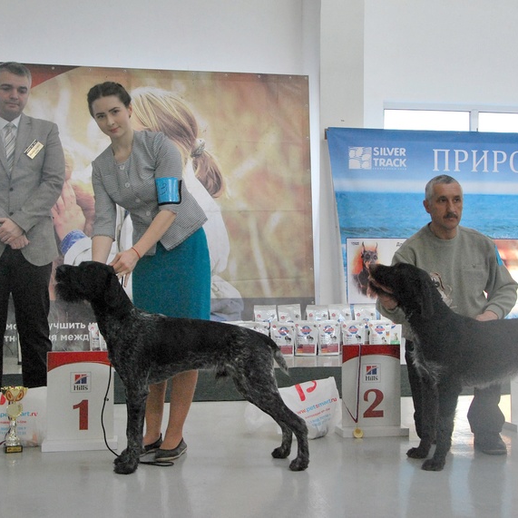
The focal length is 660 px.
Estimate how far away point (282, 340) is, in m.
5.438
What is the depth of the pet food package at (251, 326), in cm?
540.6
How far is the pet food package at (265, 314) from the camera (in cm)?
566.0
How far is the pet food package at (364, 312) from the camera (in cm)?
569.5
